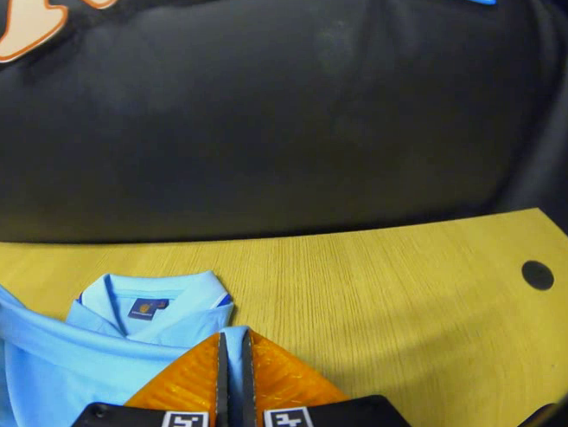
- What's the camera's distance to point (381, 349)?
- 0.196 meters
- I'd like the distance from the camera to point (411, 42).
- 0.215 meters
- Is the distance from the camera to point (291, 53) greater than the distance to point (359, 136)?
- no
